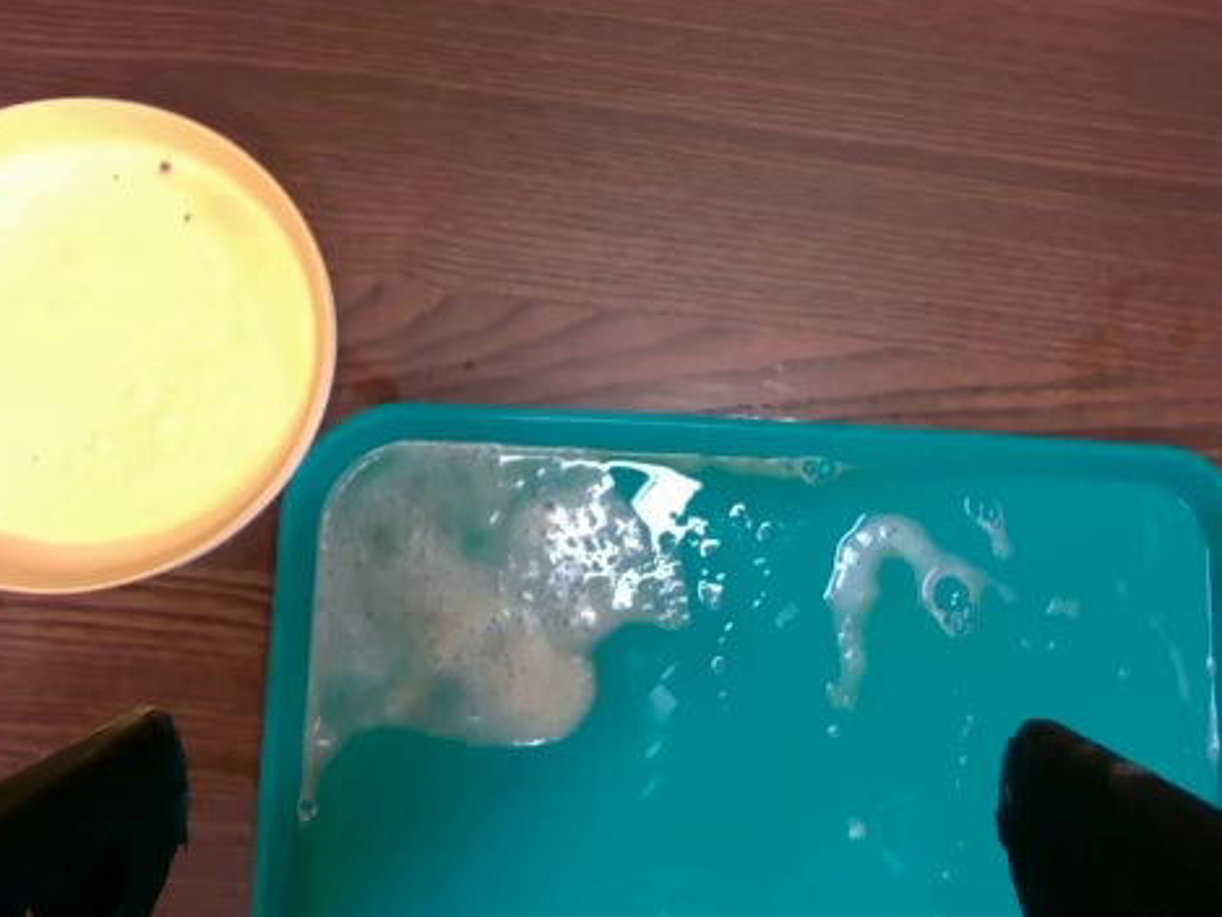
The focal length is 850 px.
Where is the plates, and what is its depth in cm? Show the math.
Position in the image: (66, 339)
Edges: (66, 100), (66, 592)
Apparent span = 592 − 100 = 492 px
Real span ≈ 18.6 cm
Distance from the camera = focal length × real span ÷ apparent span = 850 × 18.6 ÷ 492 = 32.1 cm
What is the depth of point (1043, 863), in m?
0.09
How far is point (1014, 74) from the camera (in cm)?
39.5
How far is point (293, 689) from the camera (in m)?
0.33
